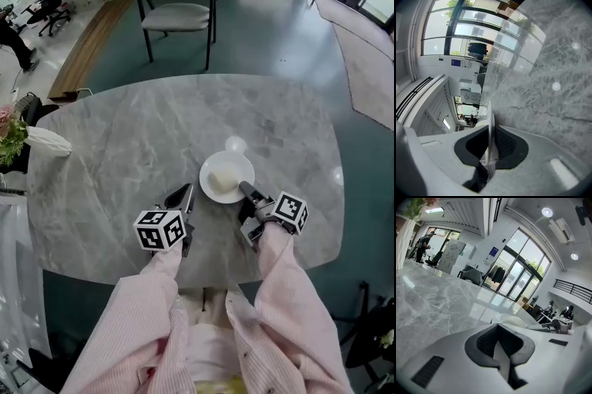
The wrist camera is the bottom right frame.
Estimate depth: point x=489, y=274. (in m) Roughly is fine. 2.8 m
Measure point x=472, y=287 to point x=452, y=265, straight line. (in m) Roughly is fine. 2.8 m
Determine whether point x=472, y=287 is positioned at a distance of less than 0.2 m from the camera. No
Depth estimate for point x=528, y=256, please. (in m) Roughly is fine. 2.9 m
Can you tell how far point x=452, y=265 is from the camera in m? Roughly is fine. 2.1 m
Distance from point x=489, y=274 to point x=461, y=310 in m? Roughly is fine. 2.9 m
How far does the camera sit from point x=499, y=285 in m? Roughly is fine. 3.4 m
